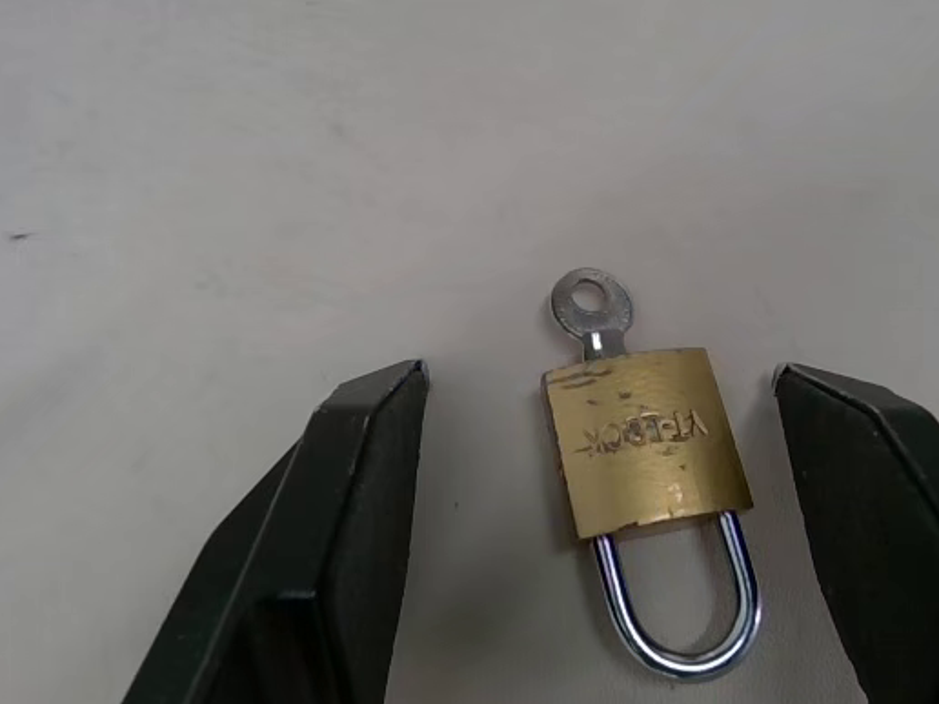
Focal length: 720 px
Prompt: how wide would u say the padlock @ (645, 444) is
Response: Approximately 2.3 cm.

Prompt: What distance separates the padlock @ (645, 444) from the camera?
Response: Looks like 9.3 cm.

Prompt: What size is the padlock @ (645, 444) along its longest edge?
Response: I'd guess 5.9 cm.

